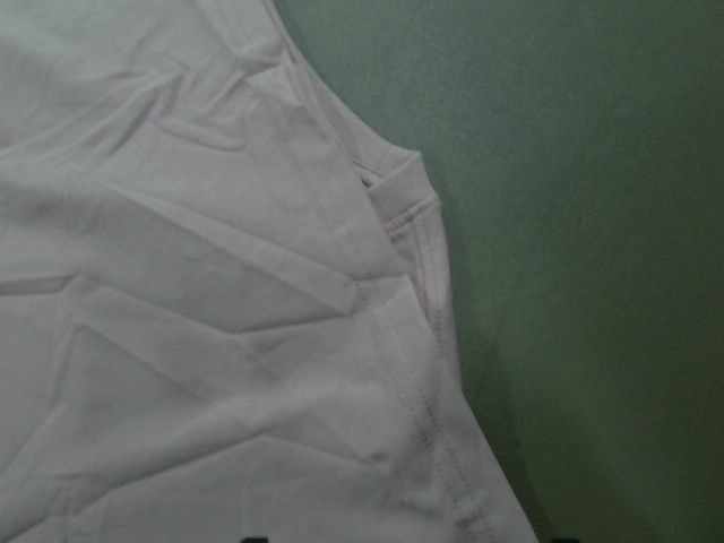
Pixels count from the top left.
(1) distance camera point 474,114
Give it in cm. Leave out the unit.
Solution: 22.0
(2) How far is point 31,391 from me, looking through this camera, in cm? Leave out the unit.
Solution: 21.2
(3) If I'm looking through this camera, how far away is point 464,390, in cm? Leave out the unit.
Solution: 19.2
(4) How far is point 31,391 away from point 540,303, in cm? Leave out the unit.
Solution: 20.5
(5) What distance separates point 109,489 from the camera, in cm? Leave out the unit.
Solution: 19.7
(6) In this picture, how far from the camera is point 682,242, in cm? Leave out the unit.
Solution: 19.7
